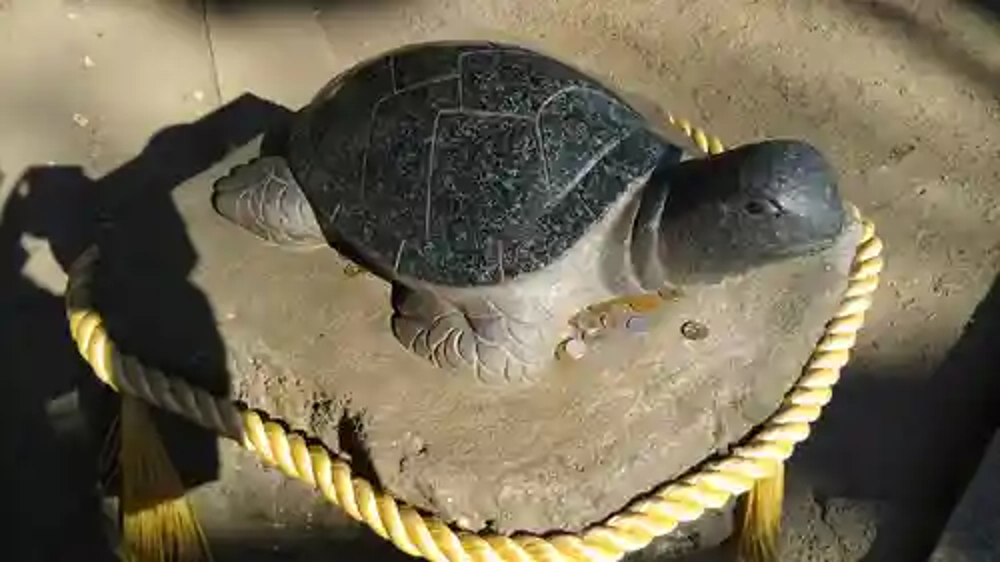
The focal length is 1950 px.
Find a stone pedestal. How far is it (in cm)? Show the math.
Location: (439, 413)
Endpoints: (115, 335), (775, 407)
Apparent span = √((775 - 115)² + (407 - 335)²) = 664 px
Physical span ≈ 56.3 cm
Distance = focal length · physical span / apparent span = 1950 · 56.3 / 664 = 165.3 cm
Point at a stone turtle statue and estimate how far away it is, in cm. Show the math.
Location: (519, 199)
Endpoints: (219, 181), (843, 223)
Apparent span = √((843 - 219)² + (223 - 181)²) = 625 px
Physical span ≈ 49.4 cm
Distance = focal length · physical span / apparent span = 1950 · 49.4 / 625 = 154.1 cm
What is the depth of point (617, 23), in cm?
230.5
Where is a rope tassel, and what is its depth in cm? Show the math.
Location: (763, 519)
Endpoints: (753, 561), (775, 463)
Apparent span = √((775 - 753)² + (561 - 463)²) = 100 px
Physical span ≈ 9.2 cm
Distance = focal length · physical span / apparent span = 1950 · 9.2 / 100 = 179.4 cm
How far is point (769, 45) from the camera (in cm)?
229.0
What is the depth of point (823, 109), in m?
2.230
